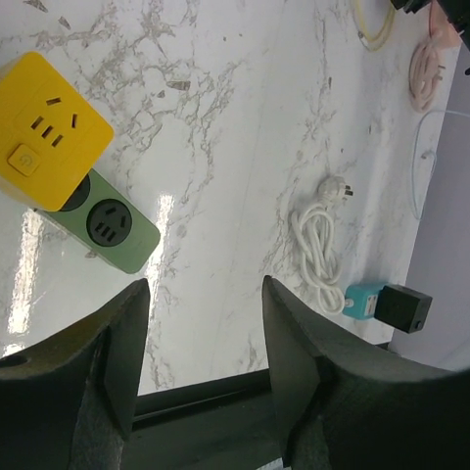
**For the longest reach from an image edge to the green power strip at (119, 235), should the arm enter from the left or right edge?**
Right.

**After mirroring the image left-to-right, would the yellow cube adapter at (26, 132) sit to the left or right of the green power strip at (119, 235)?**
Right.

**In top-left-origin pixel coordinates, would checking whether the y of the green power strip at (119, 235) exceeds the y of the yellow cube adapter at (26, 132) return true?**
Yes.

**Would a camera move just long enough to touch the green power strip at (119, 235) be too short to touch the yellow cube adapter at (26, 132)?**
No.

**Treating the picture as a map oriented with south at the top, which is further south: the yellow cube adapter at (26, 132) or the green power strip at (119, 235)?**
The yellow cube adapter.

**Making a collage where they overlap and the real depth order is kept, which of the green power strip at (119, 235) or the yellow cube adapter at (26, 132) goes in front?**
The yellow cube adapter.

